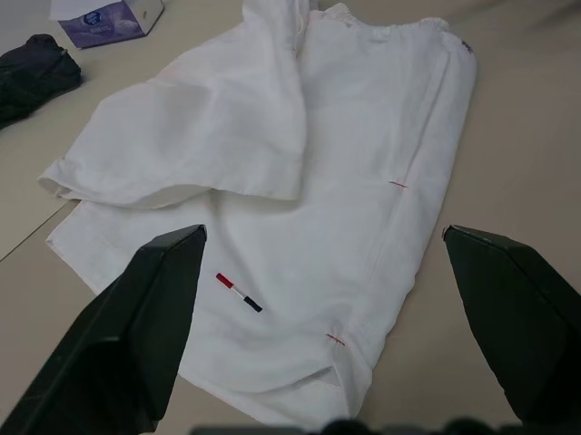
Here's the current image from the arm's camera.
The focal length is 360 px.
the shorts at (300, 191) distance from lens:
24.1 cm
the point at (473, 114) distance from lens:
24.7 cm
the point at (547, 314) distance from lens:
6.2 cm
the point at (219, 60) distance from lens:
36.0 cm
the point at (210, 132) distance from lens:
28.9 cm
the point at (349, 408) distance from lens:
15.4 cm
